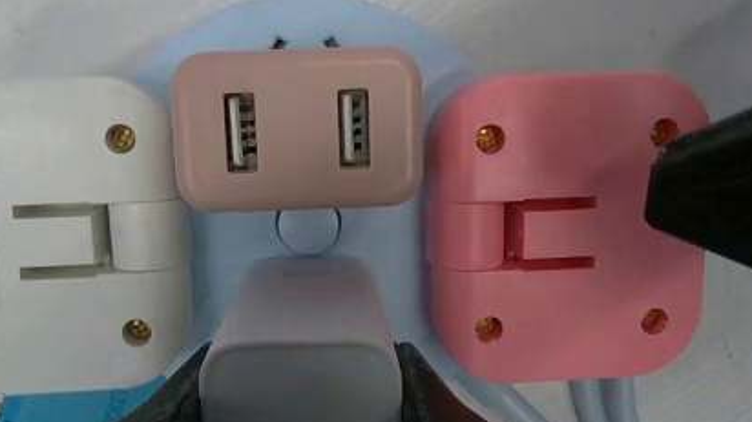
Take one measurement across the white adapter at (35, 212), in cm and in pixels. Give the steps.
Actual size ≈ 6.3 cm
Edges: (27, 81), (48, 389)
Apparent size = √((48 − 27)² + (389 − 81)²) = 309 px
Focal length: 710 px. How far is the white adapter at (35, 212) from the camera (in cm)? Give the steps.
Distance from the camera = focal length × actual size / apparent size = 710 × 6.3 / 309 = 14.5 cm
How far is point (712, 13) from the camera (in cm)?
19.8
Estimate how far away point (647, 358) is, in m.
0.154
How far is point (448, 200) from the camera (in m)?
0.149
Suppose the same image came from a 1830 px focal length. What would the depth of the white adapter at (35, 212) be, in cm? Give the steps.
Distance from the camera = focal length × actual size / apparent size = 1830 × 6.3 / 309 = 37.3 cm
